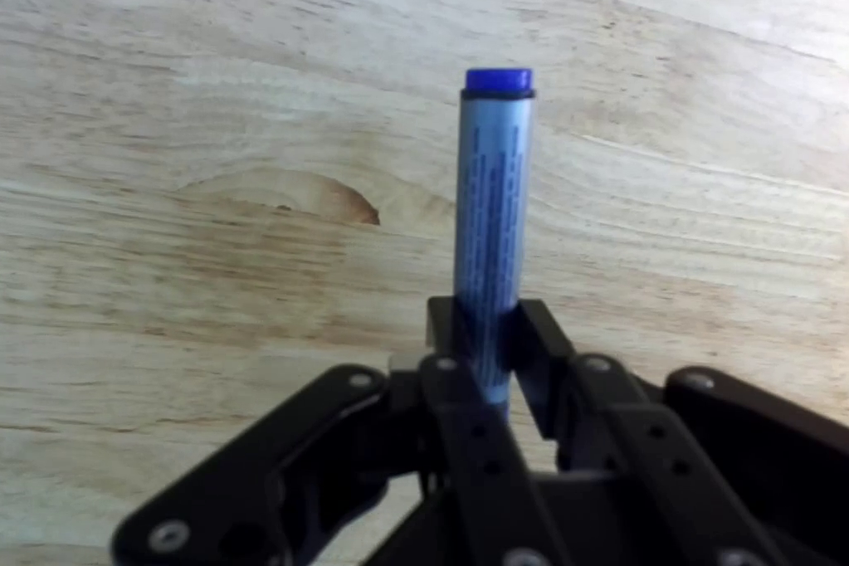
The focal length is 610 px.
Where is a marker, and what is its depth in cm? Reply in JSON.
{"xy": [497, 94], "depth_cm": 14.8}
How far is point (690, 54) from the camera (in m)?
0.25
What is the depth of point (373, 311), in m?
0.25
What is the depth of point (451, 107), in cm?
23.5
